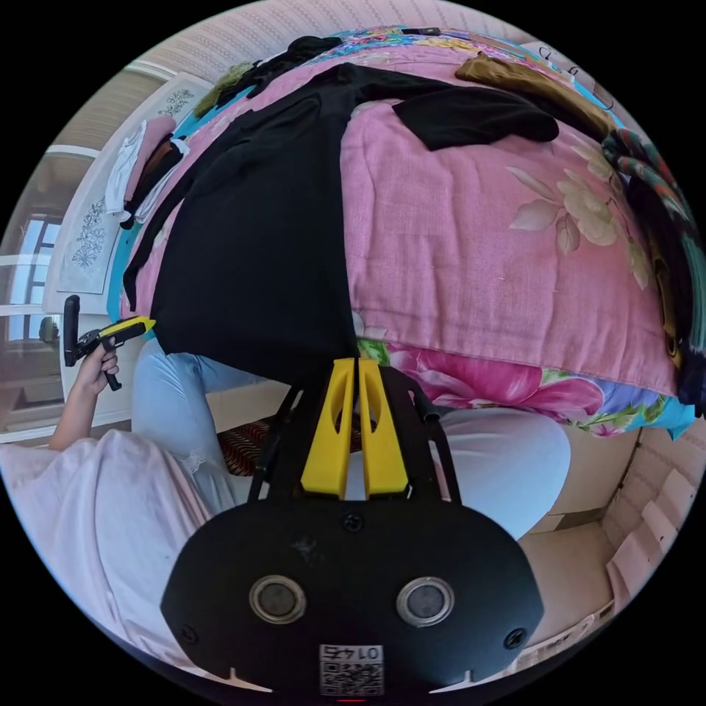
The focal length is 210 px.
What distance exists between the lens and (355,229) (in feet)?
0.463

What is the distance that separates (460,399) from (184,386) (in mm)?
450

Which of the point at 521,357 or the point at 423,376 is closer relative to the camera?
the point at 521,357

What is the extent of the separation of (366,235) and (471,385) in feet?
0.458

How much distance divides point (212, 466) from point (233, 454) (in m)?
0.076

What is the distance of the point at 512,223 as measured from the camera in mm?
97

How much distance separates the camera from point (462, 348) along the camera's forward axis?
0.131m

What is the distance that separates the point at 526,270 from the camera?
100 mm

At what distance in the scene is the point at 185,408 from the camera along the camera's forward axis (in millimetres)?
283

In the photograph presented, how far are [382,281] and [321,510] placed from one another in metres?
0.139

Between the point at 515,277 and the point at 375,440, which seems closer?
the point at 375,440

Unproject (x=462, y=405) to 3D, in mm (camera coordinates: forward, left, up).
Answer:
(177, -101, -41)

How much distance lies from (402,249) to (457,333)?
0.070m

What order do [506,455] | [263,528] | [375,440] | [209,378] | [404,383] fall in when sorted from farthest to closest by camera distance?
[209,378] → [506,455] → [404,383] → [375,440] → [263,528]

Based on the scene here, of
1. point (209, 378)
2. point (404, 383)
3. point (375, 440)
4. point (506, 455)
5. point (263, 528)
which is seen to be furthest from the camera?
point (209, 378)

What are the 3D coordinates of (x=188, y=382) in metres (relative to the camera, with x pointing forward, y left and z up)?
(0.335, 0.337, -0.041)

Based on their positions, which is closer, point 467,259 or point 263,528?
point 263,528

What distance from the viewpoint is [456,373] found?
0.143 meters

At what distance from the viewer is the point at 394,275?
13.7cm

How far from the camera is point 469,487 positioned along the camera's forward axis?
121 mm

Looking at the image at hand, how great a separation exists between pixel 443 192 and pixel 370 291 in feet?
0.316

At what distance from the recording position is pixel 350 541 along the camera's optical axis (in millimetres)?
39

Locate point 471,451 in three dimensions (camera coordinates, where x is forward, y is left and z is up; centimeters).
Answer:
(14.2, -9.4, -7.2)
